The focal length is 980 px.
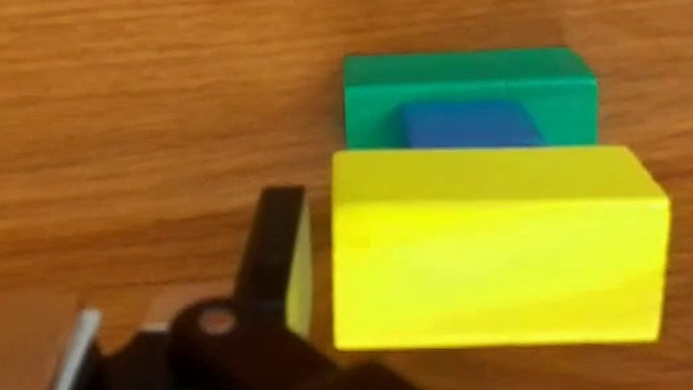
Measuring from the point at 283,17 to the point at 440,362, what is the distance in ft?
0.359

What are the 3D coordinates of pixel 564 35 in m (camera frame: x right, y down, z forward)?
(0.057, -0.042, 0.248)

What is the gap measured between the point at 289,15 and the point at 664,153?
0.353ft

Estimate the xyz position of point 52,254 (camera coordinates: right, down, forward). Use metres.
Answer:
(-0.079, 0.016, 0.273)

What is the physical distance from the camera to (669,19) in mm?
247

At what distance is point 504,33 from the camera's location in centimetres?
24.8

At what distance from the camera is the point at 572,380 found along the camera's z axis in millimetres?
287

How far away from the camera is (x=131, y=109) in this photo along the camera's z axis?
0.843ft

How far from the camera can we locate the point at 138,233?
27.0 cm

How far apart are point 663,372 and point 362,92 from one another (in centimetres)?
13.2

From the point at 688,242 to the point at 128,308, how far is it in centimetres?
15.7

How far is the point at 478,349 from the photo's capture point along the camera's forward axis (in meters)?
0.284

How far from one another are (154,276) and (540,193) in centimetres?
13.5

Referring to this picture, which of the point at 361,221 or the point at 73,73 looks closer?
the point at 361,221

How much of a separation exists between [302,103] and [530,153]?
81mm

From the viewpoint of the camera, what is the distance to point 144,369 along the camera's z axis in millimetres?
120

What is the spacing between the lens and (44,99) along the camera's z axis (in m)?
0.256

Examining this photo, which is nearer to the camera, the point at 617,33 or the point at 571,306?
the point at 571,306

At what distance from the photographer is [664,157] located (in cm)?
26.1

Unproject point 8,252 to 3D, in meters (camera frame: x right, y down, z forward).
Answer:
(-0.091, 0.015, 0.272)
